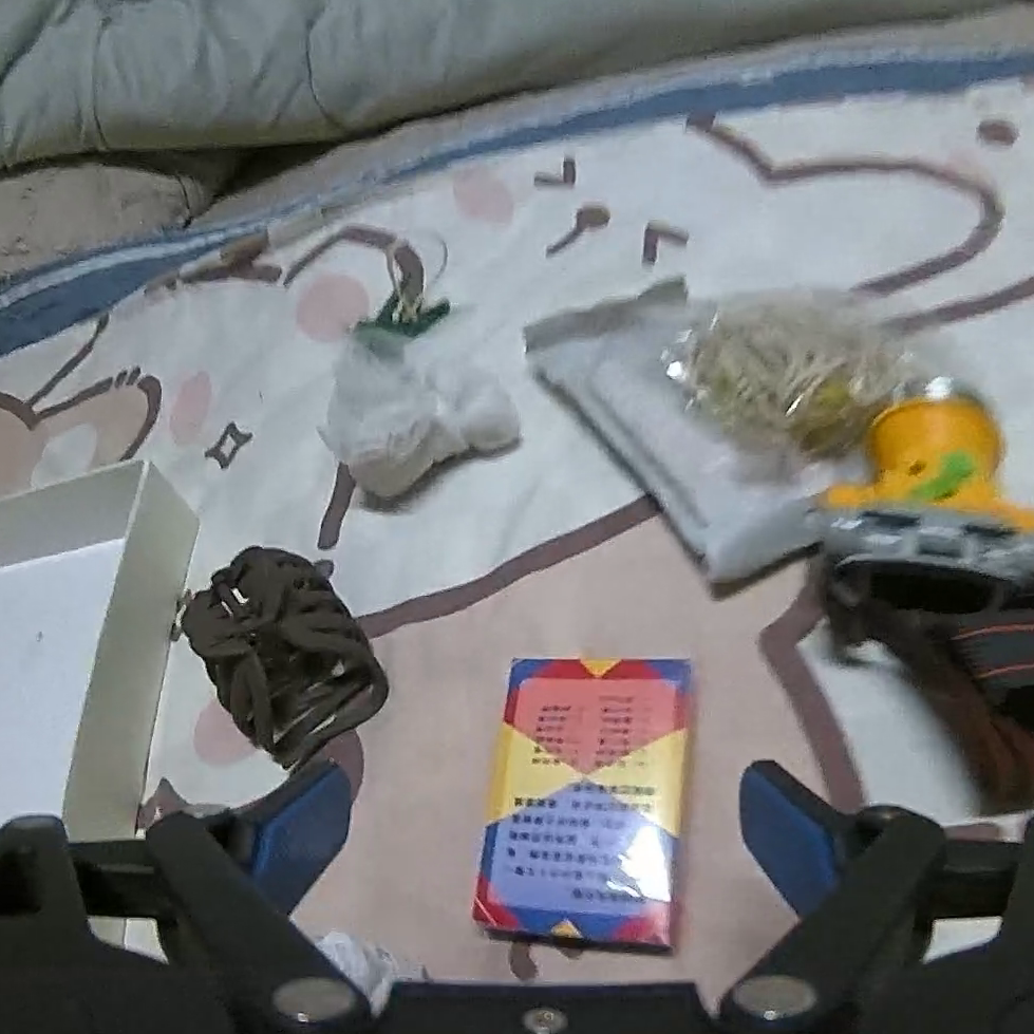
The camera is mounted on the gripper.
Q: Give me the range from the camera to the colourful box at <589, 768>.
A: Approx. 9.3 in
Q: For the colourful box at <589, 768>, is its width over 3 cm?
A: Yes
